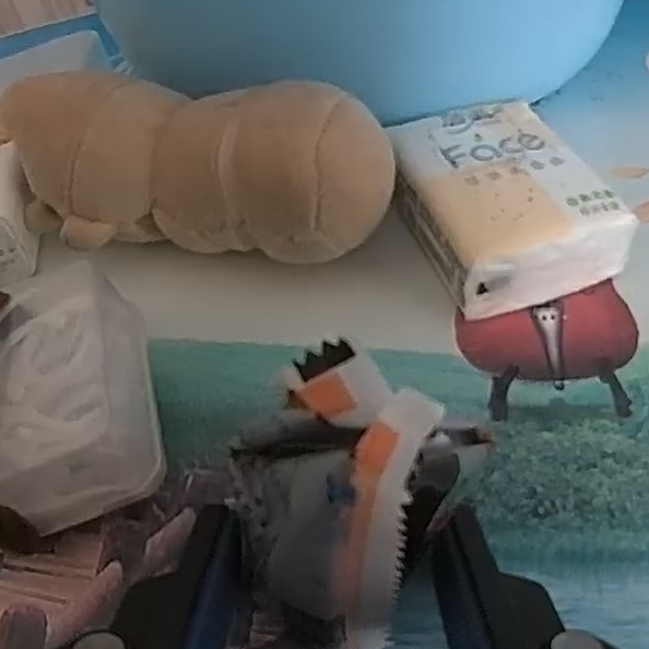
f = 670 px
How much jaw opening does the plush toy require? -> ~3.7 centimeters
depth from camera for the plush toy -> ~14.0 centimeters
